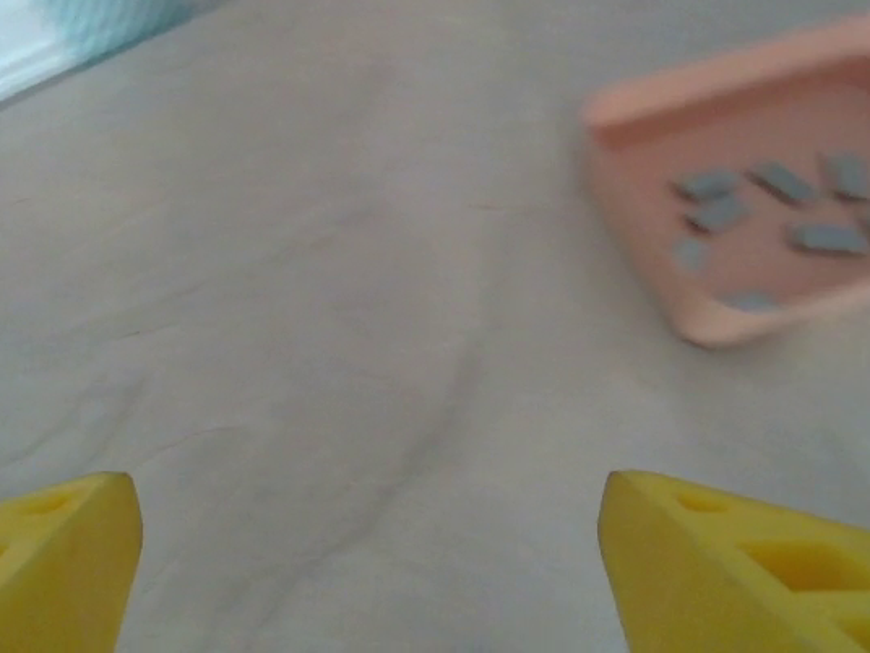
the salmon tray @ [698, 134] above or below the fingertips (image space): above
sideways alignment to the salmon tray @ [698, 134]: 17.8 cm right
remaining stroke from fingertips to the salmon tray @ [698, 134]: 26.4 cm
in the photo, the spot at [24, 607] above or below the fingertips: below
